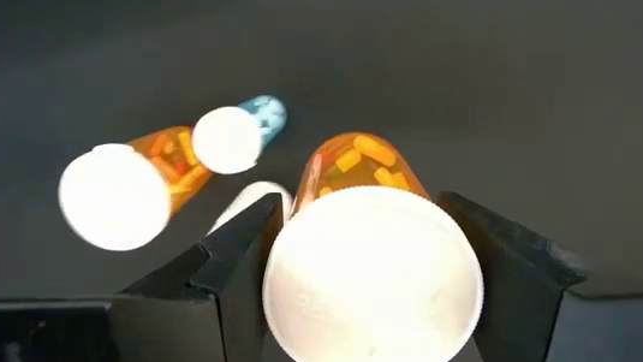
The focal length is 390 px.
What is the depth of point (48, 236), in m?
0.26
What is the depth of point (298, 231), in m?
0.07
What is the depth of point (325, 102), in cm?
21.5
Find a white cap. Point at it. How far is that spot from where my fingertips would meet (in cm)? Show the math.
Where the fingertips would meet: at (372, 216), depth ≈ 10.9 cm
White cap: at (373, 291), depth ≈ 7.7 cm
Ahead = object depth - fingertip depth = 7.7 - 10.9 = -3.2 cm
Right of the fingertips ≈ -0.3 cm
Down from the fingertips ≈ 0.9 cm
Total distance = √(ahead² + right² + down²) = √((-3.2)² + (-0.3)² + 0.9²) = 3.3 cm
